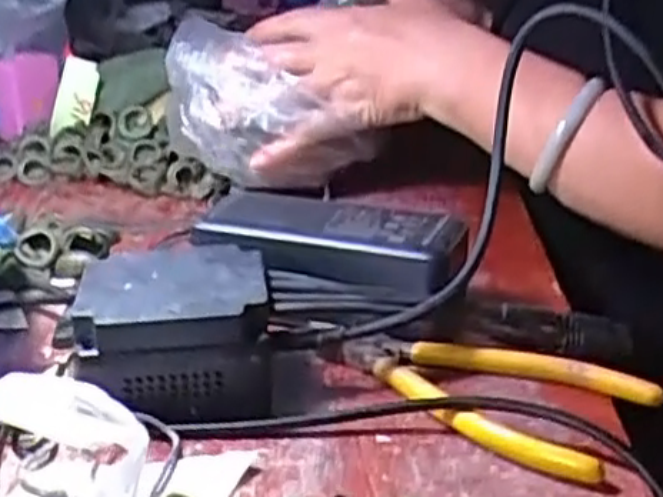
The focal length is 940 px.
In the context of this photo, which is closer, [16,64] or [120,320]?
[120,320]

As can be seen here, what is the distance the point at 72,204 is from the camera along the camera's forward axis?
656 mm

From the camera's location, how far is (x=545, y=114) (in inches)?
20.10

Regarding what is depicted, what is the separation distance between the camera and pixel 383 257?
16.78 inches

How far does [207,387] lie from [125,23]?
83.5cm

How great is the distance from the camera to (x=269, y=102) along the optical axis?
22.62 inches

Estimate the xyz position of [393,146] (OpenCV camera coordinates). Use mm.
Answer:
(40, -66, 613)

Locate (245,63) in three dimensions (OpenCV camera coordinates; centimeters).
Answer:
(-5.4, -11.5, 58.3)

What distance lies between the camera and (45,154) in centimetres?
69.7

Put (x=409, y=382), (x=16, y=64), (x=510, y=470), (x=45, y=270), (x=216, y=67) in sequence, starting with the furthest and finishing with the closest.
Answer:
(x=16, y=64)
(x=216, y=67)
(x=45, y=270)
(x=409, y=382)
(x=510, y=470)

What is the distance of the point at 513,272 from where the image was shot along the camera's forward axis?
0.505m

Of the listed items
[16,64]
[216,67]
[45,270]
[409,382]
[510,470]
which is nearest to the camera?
[510,470]

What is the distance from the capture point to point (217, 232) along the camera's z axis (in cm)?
45.5

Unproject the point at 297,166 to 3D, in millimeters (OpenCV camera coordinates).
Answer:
(-22, -53, 611)

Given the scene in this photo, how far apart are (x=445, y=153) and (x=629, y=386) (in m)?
0.264

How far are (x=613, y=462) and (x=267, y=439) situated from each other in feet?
0.427

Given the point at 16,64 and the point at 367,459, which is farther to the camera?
the point at 16,64

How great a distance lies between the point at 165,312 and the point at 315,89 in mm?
253

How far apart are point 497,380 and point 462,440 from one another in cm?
5.6

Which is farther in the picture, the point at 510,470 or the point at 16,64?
the point at 16,64

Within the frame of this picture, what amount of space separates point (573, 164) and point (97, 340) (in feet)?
0.907

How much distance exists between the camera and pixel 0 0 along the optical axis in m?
0.720

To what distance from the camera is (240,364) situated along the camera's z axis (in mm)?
376
